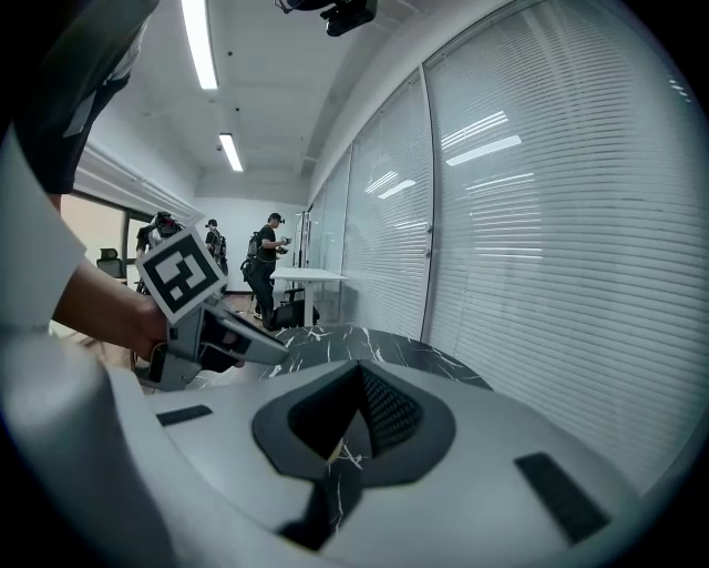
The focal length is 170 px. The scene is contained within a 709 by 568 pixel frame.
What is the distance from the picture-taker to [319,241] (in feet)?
8.694

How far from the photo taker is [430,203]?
0.671m

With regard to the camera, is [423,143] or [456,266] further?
[423,143]

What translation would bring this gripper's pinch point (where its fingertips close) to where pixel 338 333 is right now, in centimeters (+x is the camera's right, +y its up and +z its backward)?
(-7.6, -17.0, -56.3)

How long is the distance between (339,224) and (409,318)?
4.476 ft

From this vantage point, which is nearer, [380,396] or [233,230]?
[380,396]

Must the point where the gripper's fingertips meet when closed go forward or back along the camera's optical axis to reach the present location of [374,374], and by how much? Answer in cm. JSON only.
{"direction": "back", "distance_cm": 1.9}

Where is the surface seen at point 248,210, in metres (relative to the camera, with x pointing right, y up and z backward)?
(-2.688, 1.693, -3.511)

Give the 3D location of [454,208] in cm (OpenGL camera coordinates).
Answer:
(38.1, 28.3, -58.3)

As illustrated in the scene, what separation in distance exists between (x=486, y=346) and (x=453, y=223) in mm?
469

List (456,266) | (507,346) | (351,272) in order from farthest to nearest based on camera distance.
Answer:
(351,272)
(456,266)
(507,346)

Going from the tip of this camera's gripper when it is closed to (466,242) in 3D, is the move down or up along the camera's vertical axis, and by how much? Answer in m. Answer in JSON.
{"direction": "up", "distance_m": 0.188}

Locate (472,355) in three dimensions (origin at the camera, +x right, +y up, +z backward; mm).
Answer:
(409, -274, -504)

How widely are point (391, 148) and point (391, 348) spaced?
3.904 feet

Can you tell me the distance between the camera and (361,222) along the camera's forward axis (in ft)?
4.347

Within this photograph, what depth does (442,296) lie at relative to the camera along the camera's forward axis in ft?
2.118

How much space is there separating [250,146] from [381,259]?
388.7cm

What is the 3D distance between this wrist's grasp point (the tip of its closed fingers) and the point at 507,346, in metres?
0.570

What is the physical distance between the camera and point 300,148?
2879 millimetres

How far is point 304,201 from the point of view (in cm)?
403.3

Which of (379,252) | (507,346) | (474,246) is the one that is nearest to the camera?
(507,346)

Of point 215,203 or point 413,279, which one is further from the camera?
point 215,203

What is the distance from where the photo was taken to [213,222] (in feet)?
9.846

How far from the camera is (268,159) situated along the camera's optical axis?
3.128 meters

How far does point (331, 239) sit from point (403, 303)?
147.1cm

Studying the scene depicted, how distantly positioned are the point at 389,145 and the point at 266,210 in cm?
378.3

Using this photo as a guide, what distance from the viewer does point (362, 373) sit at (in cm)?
9.8
